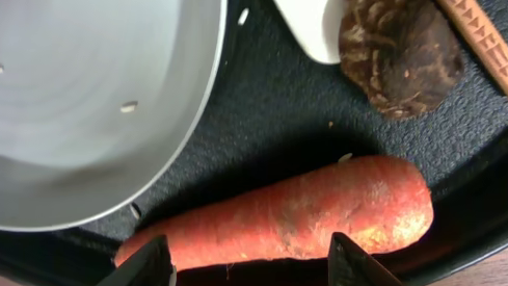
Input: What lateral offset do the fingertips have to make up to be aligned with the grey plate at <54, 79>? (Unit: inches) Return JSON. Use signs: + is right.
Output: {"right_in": -3.1}
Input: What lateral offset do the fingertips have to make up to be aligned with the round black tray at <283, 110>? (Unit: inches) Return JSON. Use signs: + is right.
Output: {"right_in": 0.5}
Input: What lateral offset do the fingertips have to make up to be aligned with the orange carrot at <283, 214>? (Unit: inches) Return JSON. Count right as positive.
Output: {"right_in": 0.4}
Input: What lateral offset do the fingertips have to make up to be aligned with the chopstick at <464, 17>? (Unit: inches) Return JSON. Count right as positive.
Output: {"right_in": 2.6}
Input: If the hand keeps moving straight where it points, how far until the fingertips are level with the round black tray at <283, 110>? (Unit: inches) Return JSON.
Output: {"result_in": 1.8}
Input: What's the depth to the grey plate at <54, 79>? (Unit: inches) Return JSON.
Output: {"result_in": 5.3}
